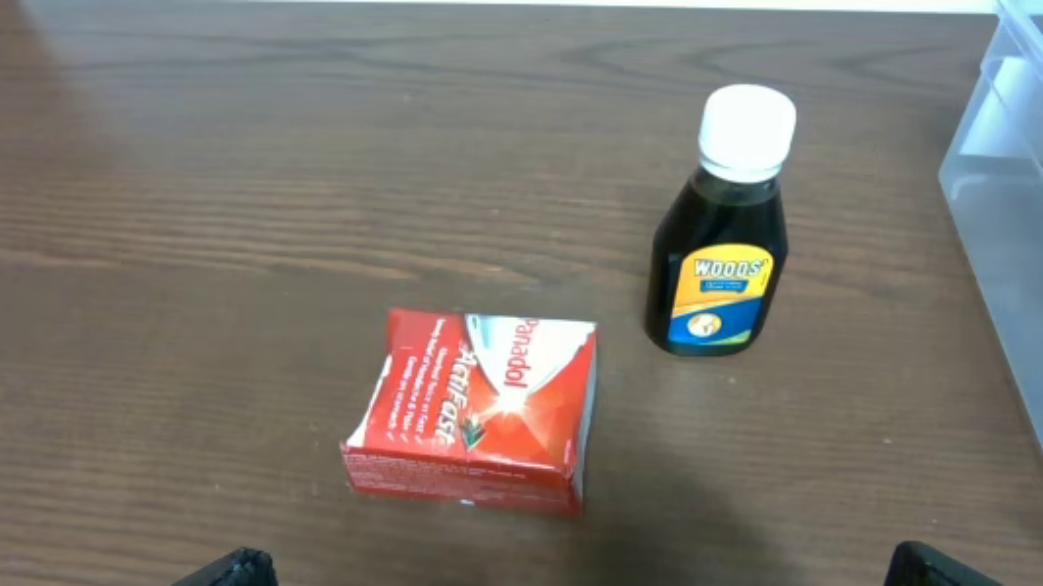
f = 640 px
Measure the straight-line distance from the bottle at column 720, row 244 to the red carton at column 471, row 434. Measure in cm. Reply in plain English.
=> The real-world distance between the bottle at column 720, row 244 and the red carton at column 471, row 434 is approximately 11.3 centimetres.
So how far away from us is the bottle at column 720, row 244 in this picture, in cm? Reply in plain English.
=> The distance from the camera to the bottle at column 720, row 244 is 23.4 centimetres.
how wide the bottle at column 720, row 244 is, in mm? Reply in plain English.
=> The bottle at column 720, row 244 has a width of 44 millimetres.
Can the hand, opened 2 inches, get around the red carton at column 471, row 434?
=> no
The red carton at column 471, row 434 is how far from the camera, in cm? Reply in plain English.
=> The red carton at column 471, row 434 lies at roughly 21.9 centimetres from the camera.
